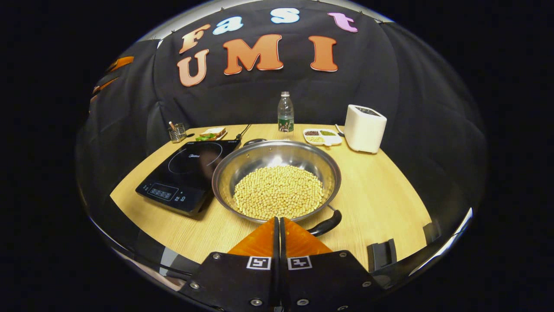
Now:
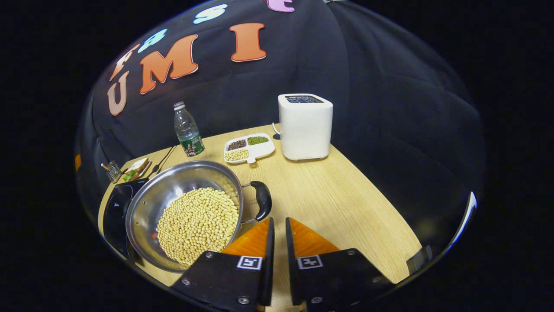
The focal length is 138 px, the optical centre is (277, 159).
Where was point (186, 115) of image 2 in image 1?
[289, 102]
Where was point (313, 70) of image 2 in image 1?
[371, 88]
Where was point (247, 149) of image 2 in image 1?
[322, 137]
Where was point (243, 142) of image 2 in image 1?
[316, 132]
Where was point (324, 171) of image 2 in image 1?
[375, 162]
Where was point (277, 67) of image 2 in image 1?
[345, 80]
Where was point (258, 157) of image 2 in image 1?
[332, 143]
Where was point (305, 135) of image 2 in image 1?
[366, 134]
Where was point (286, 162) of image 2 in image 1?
[349, 151]
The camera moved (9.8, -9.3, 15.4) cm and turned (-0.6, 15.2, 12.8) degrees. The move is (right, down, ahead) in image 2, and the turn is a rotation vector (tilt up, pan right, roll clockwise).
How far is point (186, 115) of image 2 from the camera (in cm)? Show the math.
Match in image 1: (289, 102)
Lens distortion: too large to triangulate
Depth by eye: about 27.6 cm
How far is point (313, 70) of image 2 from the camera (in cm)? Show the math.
Match in image 1: (371, 88)
Lens distortion: too large to triangulate
Depth by eye: about 54.3 cm
